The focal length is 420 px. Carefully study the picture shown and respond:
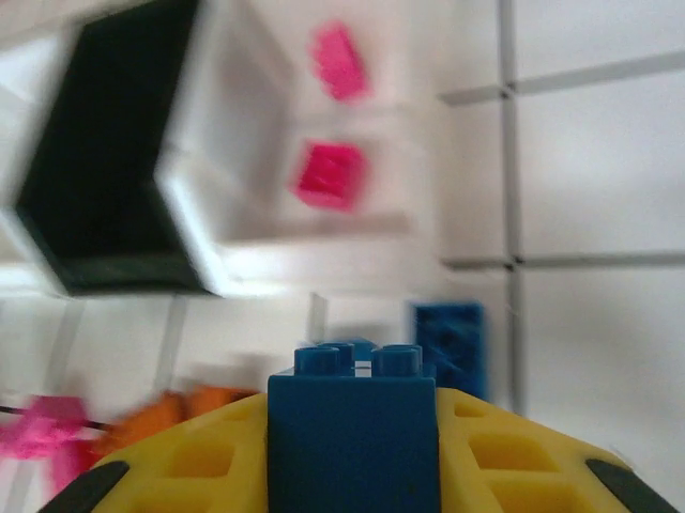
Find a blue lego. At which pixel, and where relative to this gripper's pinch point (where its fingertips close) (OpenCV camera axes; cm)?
(354, 421), offset (0.0, -0.9, -2.7)

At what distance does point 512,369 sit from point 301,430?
141 millimetres

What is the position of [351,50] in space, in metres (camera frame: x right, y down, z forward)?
(0.006, -0.123, 0.246)

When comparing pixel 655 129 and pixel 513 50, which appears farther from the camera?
pixel 513 50

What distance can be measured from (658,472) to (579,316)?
0.203ft

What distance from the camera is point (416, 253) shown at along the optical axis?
0.174m

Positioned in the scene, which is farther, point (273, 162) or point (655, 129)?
point (273, 162)

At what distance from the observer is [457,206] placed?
0.218 metres

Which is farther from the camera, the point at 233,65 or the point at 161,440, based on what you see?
the point at 233,65

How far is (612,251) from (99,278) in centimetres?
27.3

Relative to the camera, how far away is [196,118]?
0.201 metres

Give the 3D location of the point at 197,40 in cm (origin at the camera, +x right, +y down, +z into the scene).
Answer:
(-7.5, -11.5, 21.8)

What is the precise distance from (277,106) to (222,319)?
13.9cm

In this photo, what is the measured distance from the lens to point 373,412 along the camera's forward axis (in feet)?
0.216

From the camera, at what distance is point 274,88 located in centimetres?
27.0

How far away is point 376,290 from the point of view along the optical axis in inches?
7.48

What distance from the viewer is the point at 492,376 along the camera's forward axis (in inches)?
7.32

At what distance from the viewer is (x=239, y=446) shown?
6.7cm
